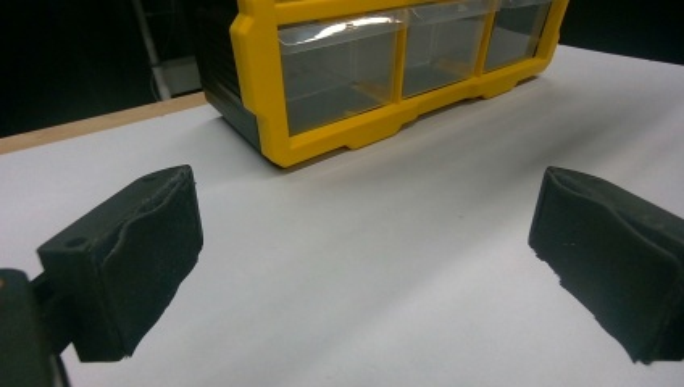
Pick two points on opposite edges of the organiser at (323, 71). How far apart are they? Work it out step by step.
Real span ≈ 34.8 cm
Opposite edges: (202, 83), (517, 83)
Apparent span = 517 - 202 = 315 px
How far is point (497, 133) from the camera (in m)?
0.333
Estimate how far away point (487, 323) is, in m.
0.173
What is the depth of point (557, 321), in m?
0.173
